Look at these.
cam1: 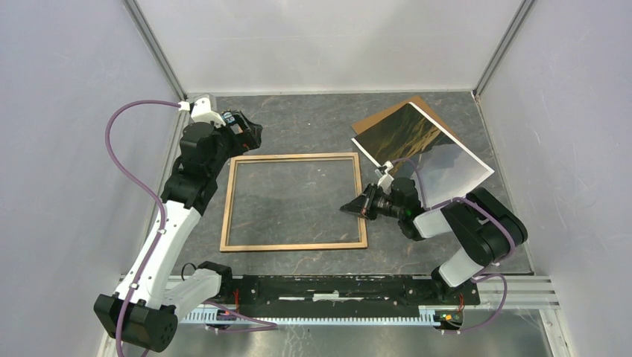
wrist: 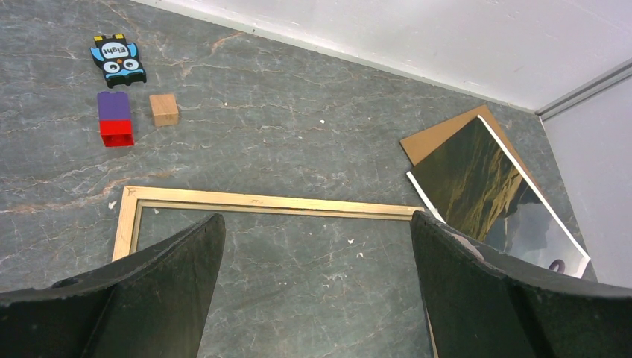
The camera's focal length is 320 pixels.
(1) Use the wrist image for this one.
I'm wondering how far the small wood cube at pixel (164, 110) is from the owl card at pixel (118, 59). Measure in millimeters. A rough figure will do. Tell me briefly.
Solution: My estimate is 95 millimetres.
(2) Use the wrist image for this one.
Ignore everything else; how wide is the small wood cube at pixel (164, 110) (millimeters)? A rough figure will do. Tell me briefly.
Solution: The small wood cube at pixel (164, 110): about 31 millimetres.
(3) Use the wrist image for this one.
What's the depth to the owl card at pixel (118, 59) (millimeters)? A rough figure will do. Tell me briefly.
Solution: Approximately 419 millimetres.
